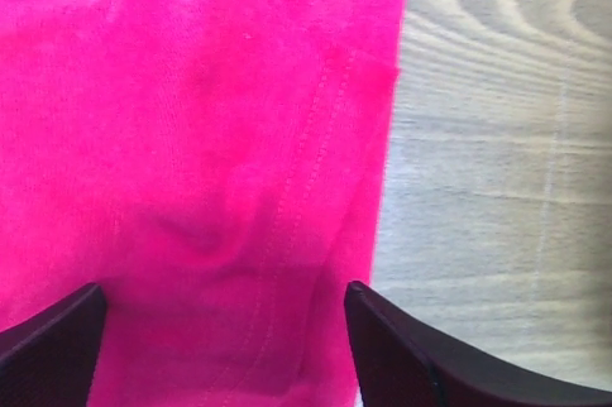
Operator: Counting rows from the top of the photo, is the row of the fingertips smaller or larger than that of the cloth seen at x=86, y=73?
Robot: The row number is larger for the fingertips.
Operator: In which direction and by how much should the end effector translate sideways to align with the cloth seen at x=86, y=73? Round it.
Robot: Looks like 4 cm to the left.
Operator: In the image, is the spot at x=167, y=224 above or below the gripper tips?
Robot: The spot at x=167, y=224 appears above the gripper tips in the image.
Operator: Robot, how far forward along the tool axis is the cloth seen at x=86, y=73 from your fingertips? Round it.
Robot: About 4 cm.
